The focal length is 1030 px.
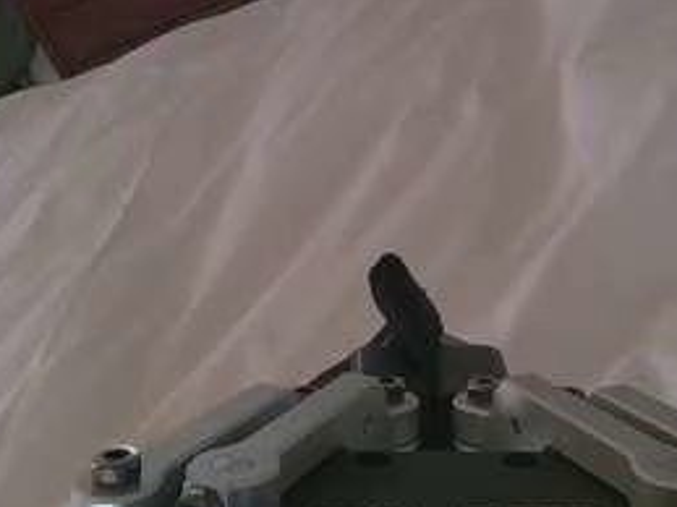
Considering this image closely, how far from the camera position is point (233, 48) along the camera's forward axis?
1160mm

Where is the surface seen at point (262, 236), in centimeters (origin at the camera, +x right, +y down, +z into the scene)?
(-5.3, -1.3, 73.3)

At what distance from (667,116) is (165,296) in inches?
13.98

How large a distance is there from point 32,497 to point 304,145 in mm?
351

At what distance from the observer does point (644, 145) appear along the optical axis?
57.1 cm

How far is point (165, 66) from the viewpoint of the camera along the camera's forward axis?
1188 mm

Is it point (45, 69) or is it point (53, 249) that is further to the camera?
point (45, 69)

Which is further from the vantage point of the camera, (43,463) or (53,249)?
(53,249)

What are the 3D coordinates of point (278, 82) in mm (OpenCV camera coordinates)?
(-58, -166, 981)

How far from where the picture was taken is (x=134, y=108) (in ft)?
3.582

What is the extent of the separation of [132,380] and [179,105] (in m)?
0.461

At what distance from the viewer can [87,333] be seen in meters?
0.711

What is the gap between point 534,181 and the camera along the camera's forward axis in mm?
626

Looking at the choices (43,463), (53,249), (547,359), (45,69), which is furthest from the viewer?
(45,69)

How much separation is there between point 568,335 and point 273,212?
31.4 cm

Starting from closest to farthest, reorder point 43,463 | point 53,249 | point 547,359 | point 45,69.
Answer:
point 547,359
point 43,463
point 53,249
point 45,69

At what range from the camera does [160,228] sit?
2.665 ft

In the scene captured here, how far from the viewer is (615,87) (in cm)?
65.0

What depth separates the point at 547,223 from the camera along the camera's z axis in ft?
1.879

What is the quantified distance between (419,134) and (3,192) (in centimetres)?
52.8

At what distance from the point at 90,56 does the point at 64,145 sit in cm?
192.3

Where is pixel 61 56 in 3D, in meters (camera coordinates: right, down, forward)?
(-0.801, -0.573, 2.945)
